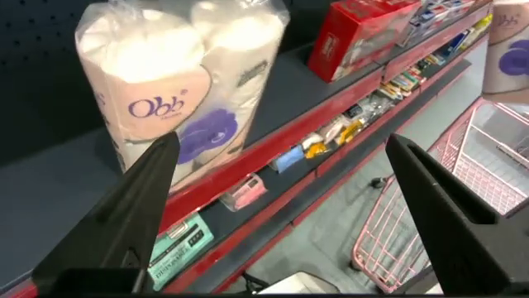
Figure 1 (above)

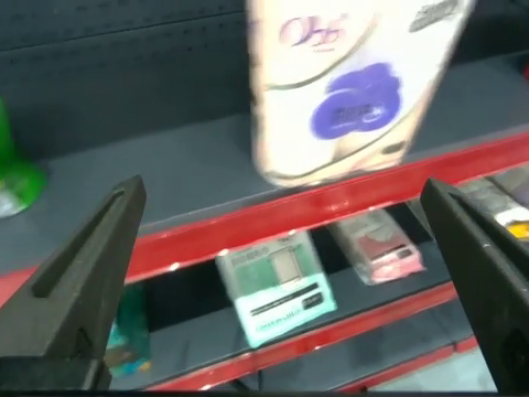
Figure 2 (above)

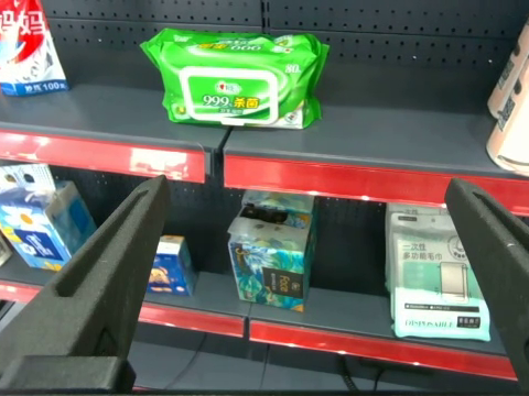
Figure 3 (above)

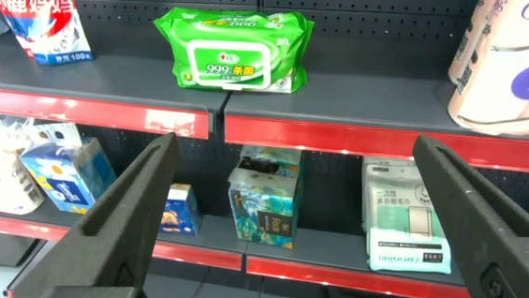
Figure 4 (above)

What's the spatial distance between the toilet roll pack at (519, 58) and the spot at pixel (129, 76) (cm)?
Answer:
Around 53.2 centimetres.
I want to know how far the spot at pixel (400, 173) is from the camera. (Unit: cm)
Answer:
The camera is 70.8 centimetres from the spot at pixel (400, 173).
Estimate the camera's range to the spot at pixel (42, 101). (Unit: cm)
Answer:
48.7 centimetres or so.
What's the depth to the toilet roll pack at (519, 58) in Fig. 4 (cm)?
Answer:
I'd say 32.7 centimetres.
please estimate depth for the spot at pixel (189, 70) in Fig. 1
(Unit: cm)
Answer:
Close to 19.2 centimetres.
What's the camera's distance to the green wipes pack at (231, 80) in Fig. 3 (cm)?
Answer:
Somewhere near 42.3 centimetres.
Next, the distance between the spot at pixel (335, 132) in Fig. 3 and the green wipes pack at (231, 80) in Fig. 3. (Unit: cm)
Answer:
14.5 centimetres
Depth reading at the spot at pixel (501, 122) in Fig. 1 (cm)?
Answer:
The depth is 215.1 centimetres.
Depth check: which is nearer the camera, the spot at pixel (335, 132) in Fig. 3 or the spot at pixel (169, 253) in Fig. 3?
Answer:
That would be the spot at pixel (335, 132) in Fig. 3.
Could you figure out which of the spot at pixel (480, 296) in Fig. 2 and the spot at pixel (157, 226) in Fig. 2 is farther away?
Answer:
The spot at pixel (157, 226) in Fig. 2 is deeper.
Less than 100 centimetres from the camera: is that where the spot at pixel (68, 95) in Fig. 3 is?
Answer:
Yes
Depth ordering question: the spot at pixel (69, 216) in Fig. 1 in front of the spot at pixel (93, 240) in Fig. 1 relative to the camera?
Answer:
No
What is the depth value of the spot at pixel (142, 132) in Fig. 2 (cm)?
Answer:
It's 40.9 centimetres away.
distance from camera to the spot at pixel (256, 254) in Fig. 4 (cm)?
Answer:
It's about 68.4 centimetres away.
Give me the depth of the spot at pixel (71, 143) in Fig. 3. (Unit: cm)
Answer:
The depth is 47.4 centimetres.
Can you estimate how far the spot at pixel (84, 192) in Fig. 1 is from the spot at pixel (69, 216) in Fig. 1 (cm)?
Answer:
Around 2.8 centimetres, point to point.
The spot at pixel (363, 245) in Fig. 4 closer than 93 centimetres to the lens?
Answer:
Yes
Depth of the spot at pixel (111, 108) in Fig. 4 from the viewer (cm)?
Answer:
The depth is 46.6 centimetres.
